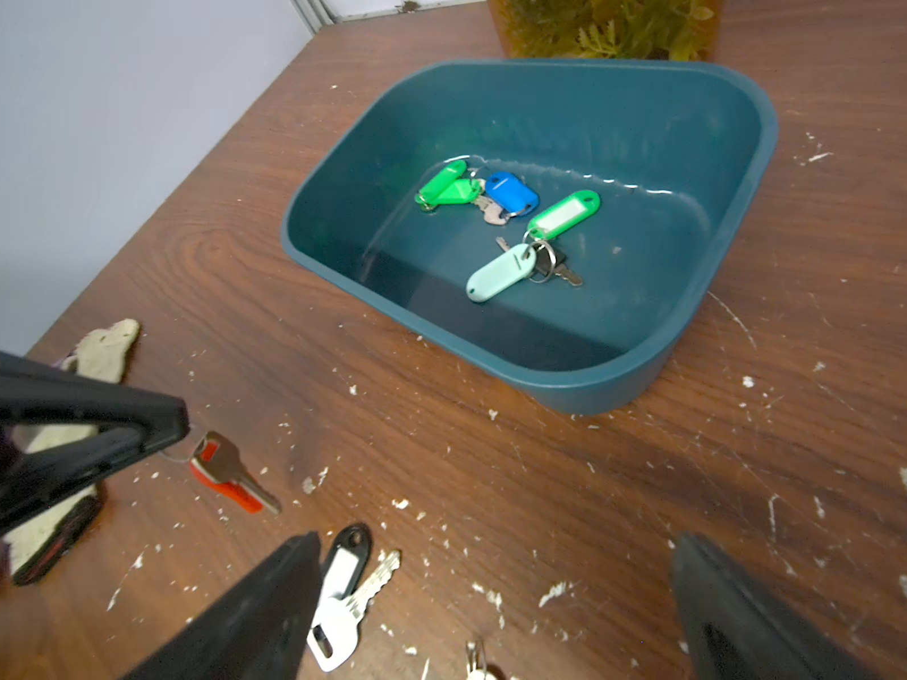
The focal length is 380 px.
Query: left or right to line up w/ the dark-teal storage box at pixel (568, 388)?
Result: right
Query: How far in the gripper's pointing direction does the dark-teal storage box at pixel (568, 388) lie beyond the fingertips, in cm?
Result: 5.1 centimetres
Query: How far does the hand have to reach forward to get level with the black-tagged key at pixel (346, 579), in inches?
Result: 2.3 inches
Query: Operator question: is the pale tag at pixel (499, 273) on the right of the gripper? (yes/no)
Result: yes
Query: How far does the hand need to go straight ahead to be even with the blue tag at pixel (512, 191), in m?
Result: 0.223 metres
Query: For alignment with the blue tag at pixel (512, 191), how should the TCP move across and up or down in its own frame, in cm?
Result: 2.2 centimetres to the right; 5.5 centimetres up
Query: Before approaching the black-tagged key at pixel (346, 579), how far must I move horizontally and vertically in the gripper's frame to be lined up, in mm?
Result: 67 millimetres to the left; 99 millimetres down
